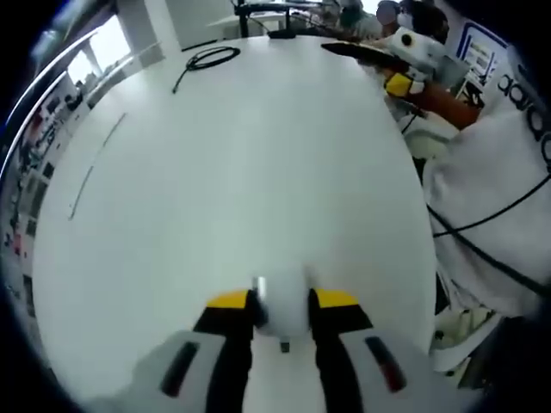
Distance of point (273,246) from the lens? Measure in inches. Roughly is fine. 6 in.
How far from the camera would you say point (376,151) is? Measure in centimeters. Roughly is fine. 19 cm.
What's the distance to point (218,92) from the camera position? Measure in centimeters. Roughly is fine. 26 cm.
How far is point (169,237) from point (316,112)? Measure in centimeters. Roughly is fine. 23 cm.
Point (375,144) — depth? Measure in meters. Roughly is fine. 0.19 m.
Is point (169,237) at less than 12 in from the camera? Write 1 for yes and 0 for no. 1
